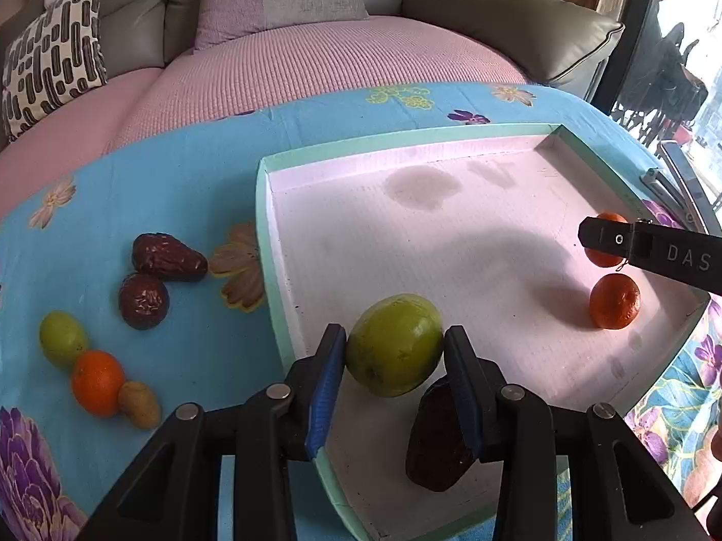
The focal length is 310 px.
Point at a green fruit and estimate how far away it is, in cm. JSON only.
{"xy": [395, 340], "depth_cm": 10.8}
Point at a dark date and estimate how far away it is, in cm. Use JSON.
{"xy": [157, 255], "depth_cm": 15.1}
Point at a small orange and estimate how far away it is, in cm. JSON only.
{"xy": [614, 296], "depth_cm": 15.1}
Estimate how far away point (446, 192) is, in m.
0.229
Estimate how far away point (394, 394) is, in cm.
11.1
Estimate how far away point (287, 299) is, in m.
0.162
